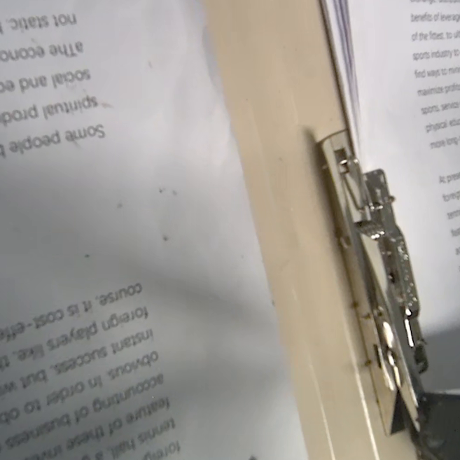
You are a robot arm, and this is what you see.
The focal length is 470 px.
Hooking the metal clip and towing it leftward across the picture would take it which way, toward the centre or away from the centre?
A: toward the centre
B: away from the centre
A
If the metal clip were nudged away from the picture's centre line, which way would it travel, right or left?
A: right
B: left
A
